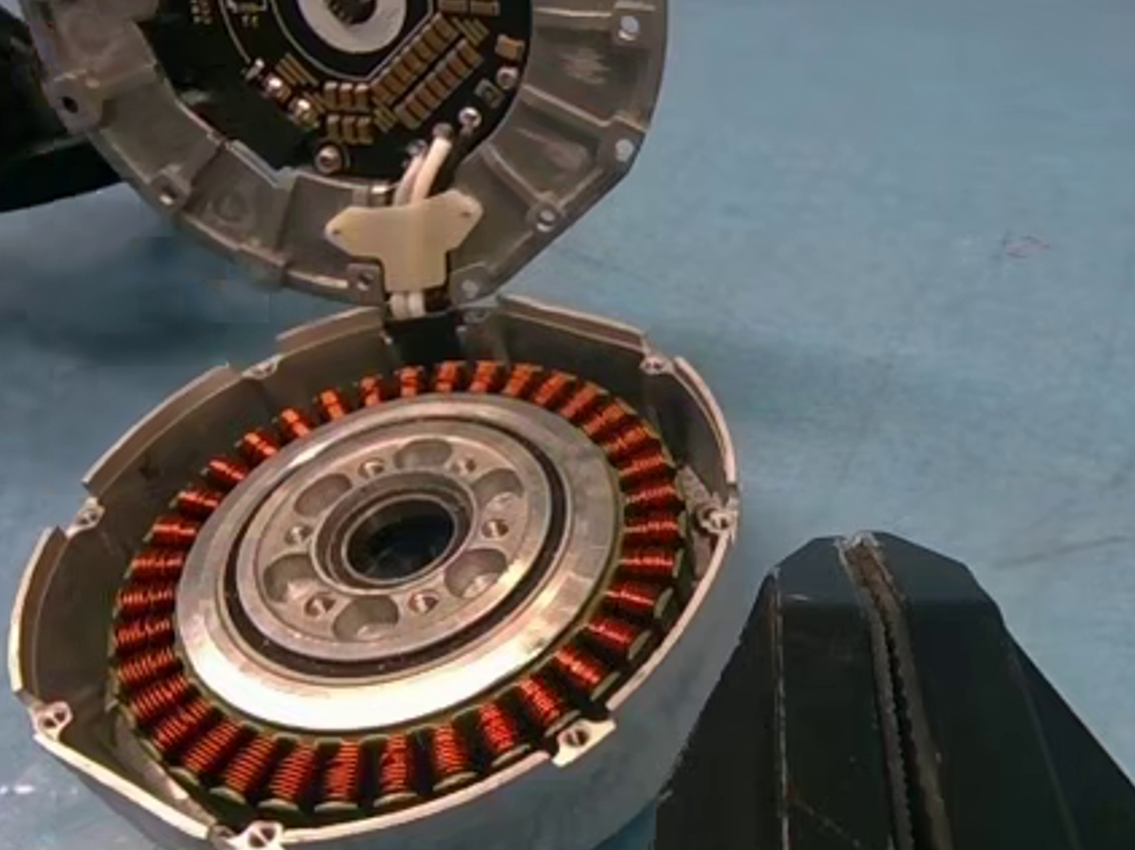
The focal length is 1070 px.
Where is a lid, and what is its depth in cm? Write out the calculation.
Pixel: (356, 36)
Edges: (44, 60), (662, 60)
Apparent span = 662 - 44 = 618 px
Actual span ≈ 9.3 cm
Depth = focal length × actual span / apparent span = 1070 × 9.3 / 618 = 16.1 cm
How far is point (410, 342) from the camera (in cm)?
17.7
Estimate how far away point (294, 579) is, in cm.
14.6
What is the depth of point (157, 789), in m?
0.133
